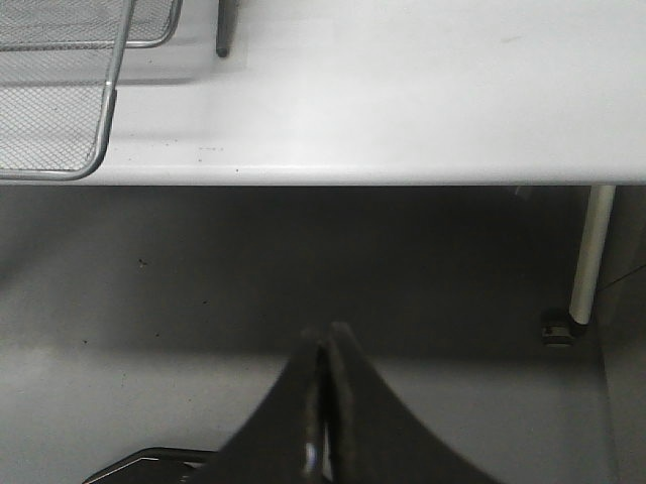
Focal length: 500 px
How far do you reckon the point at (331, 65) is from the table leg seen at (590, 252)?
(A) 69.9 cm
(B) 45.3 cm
B
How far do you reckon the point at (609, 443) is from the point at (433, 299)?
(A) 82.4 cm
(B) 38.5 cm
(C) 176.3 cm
B
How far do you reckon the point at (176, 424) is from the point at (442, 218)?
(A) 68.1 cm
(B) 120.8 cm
A
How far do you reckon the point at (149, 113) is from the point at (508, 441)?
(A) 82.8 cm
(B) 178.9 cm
A
